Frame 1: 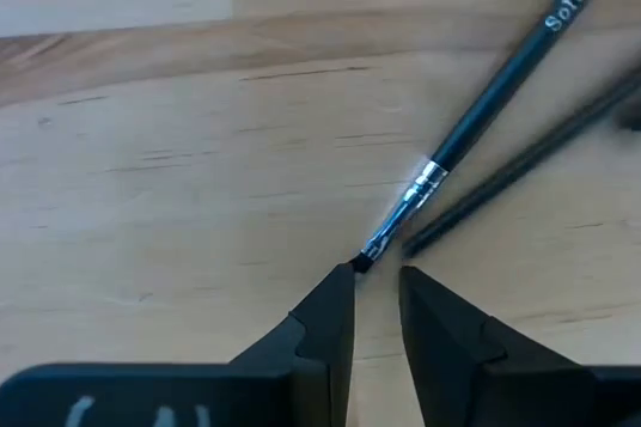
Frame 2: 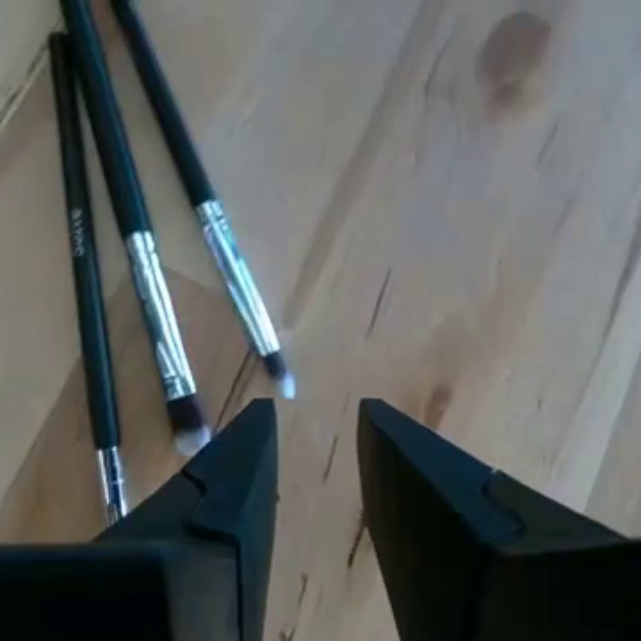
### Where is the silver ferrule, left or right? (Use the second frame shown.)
left

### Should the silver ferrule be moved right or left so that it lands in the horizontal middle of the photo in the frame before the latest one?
left

